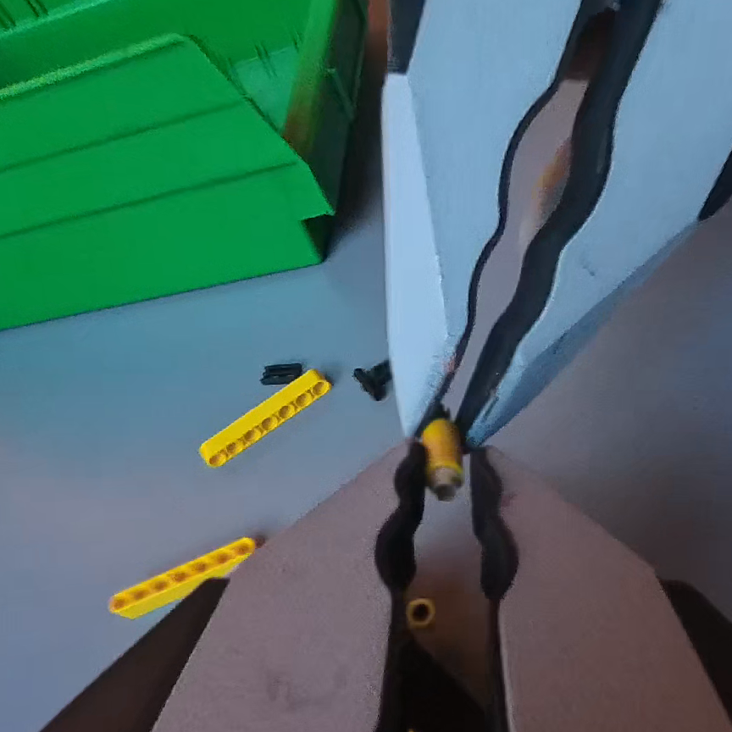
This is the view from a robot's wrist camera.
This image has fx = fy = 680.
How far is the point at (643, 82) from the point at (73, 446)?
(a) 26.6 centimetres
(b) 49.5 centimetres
(a) 26.6 centimetres
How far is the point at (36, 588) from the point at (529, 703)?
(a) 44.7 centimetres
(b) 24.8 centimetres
(b) 24.8 centimetres
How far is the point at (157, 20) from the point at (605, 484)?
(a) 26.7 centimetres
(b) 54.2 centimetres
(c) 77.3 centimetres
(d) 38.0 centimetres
(d) 38.0 centimetres
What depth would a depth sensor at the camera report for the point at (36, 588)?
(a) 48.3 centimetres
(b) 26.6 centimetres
(b) 26.6 centimetres
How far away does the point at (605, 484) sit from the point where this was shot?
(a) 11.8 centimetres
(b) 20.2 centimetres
(b) 20.2 centimetres
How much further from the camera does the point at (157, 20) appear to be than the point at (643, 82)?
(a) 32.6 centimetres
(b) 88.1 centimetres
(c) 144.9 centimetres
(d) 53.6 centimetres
(a) 32.6 centimetres
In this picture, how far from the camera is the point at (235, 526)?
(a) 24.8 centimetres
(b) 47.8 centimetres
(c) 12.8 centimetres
(a) 24.8 centimetres
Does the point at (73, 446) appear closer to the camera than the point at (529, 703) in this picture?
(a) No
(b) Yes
(a) No
